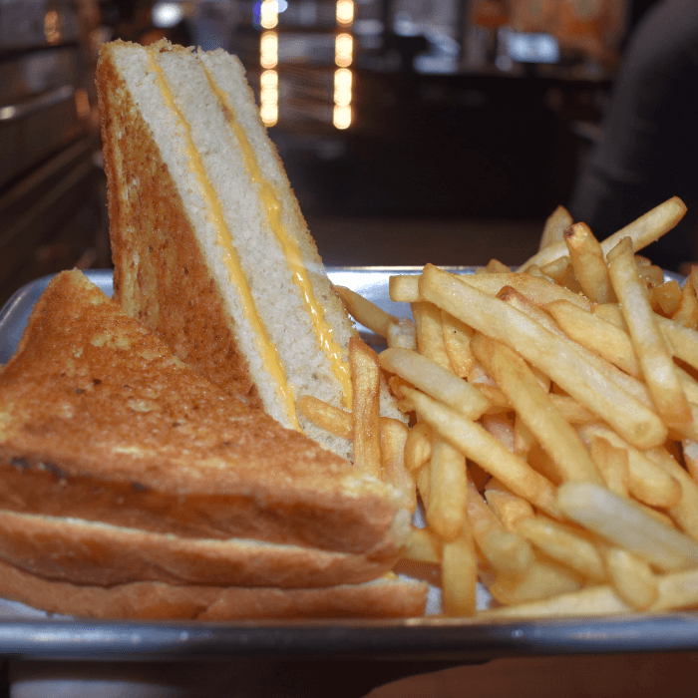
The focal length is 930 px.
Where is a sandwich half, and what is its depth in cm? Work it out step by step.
Location: (216, 232)
Edges: (127, 44), (342, 454)
Apparent span = sqrt((342 - 127)^2 + (454 - 44)^2) = 463 px
Actual span: about 14.3 cm
Distance = focal length * actual span / apparent span = 930 * 14.3 / 463 = 28.7 cm
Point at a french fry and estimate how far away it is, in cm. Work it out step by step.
Location: (545, 356)
Edges: (424, 270), (665, 438)
Apparent span = sqrt((665 - 424)^2 + (438 - 270)^2) = 294 px
Actual span: about 7.6 cm
Distance = focal length * actual span / apparent span = 930 * 7.6 / 294 = 24.0 cm
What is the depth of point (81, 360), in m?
0.26
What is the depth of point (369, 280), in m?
0.35
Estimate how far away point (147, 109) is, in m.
0.29
